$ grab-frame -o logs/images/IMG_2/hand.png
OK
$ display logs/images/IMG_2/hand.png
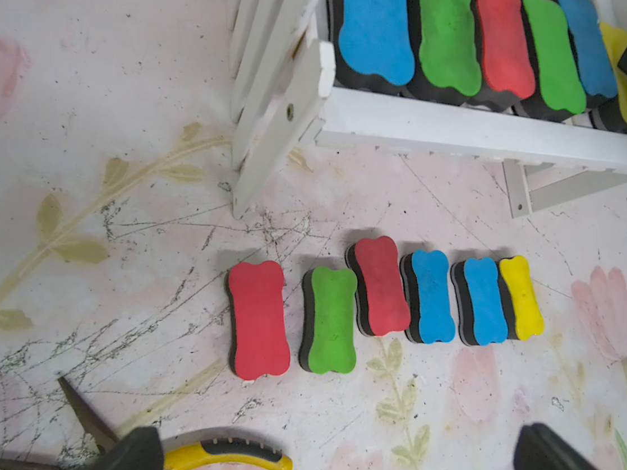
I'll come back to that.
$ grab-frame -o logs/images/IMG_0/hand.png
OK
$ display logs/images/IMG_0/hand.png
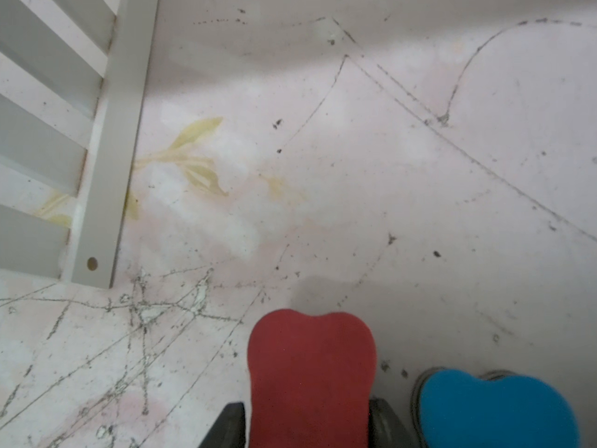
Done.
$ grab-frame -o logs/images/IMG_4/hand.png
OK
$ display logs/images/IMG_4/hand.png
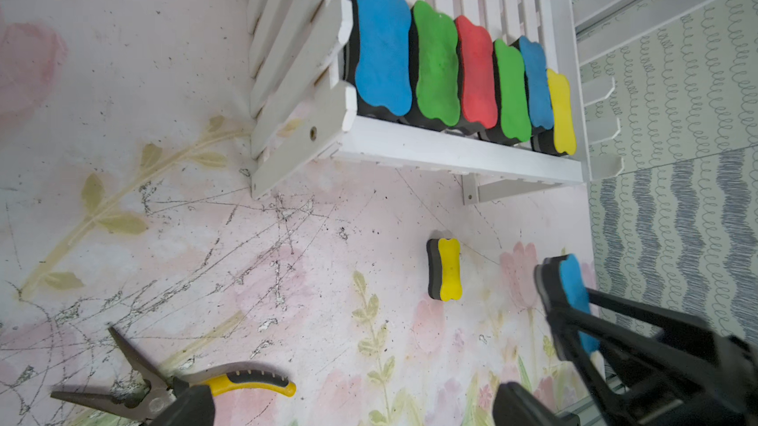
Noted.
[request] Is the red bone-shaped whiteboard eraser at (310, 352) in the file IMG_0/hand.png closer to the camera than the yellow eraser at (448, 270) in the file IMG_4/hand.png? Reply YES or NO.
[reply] YES.
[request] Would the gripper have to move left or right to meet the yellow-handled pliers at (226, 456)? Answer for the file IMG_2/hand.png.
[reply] Left.
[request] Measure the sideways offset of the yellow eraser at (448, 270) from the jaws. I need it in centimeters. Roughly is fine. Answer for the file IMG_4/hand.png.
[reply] 11 centimetres right.
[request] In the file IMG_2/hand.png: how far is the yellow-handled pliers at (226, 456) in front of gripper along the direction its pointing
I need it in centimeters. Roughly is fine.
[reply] About 9 centimetres.
